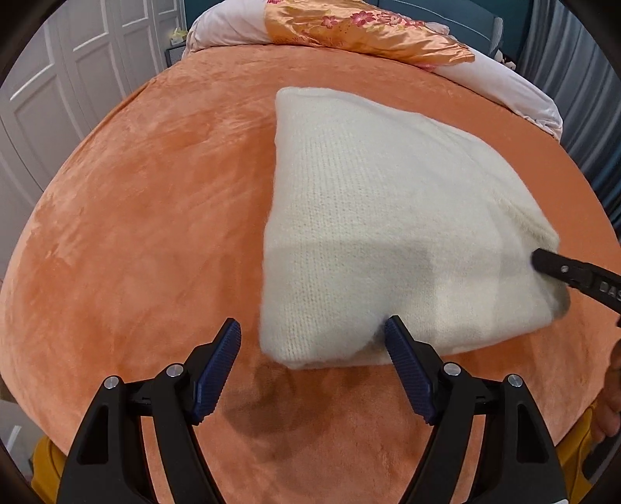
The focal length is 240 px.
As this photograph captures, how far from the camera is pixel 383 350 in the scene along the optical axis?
0.111 meters

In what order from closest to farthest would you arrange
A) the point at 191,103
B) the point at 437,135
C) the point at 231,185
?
the point at 437,135, the point at 231,185, the point at 191,103

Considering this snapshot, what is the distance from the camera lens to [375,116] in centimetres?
15.6

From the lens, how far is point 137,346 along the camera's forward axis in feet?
0.419

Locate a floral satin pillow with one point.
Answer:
(361, 29)

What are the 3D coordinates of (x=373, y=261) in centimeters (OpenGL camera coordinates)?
(2.7, 0.0, -10.4)

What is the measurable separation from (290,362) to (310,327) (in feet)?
0.060

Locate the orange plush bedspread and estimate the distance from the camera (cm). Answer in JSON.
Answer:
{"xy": [148, 217], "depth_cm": 18.1}

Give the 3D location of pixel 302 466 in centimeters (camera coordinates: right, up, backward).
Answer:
(-0.5, -12.1, -10.3)

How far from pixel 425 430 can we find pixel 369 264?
0.120 meters

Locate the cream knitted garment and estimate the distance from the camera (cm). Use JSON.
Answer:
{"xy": [387, 217], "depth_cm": 10.9}

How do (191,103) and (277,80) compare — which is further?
(277,80)

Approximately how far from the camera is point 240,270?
16.3cm

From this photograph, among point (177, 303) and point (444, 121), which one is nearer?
point (177, 303)

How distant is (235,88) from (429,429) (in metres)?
0.515

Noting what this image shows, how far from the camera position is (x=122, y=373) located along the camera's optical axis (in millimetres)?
115

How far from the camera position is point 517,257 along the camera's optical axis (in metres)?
0.119

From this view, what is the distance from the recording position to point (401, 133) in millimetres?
151

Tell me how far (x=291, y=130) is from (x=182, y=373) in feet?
0.508

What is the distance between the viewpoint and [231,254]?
169 millimetres
